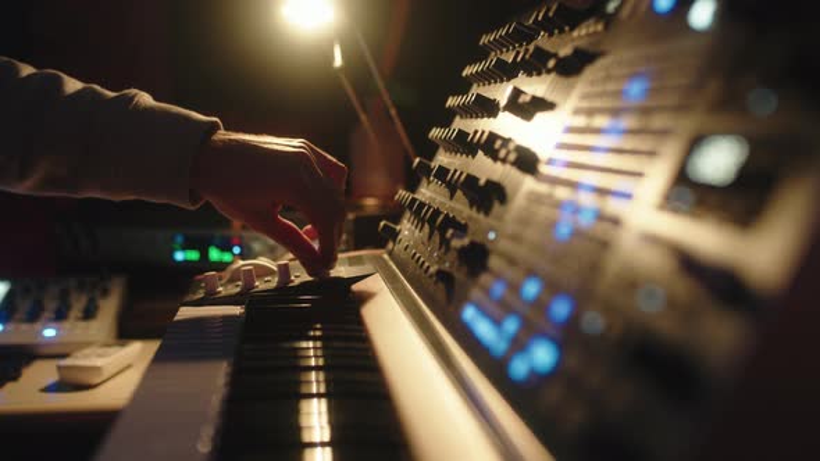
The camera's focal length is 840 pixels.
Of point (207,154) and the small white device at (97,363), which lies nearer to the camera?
point (207,154)
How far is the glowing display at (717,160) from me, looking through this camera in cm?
roughly 44.5 centimetres
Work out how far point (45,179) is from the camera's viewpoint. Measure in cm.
roughly 89.3 centimetres
